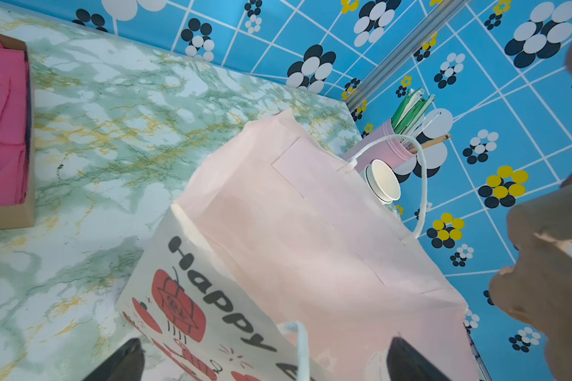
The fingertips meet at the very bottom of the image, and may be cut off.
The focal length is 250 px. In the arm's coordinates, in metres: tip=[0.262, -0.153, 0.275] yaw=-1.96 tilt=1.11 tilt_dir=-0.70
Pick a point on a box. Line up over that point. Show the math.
Box: pixel (16, 216)
Where the gripper would land: (139, 366)
Error right in the picture ~ -0.151 m
Error up in the picture ~ 0.121 m
Picture right, in the arm's axes = (cos(yaw), sin(yaw)) = (cos(-1.96), sin(-1.96)) = (-0.379, -0.925)
Picture up, in the arm's axes = (-sin(yaw), cos(yaw)) = (0.925, -0.379)
Move = error right * picture right + error up * picture up = -0.151 * (-0.379, -0.925) + 0.121 * (0.925, -0.379) = (0.169, 0.094) m
Target = tip + move = (0.262, -0.153) + (0.169, 0.094) = (0.431, -0.059) m
Length of the move = sqrt(0.169**2 + 0.094**2) = 0.193 m
Lined up before moving (within 0.02 m)? 0.193 >= 0.02, so no
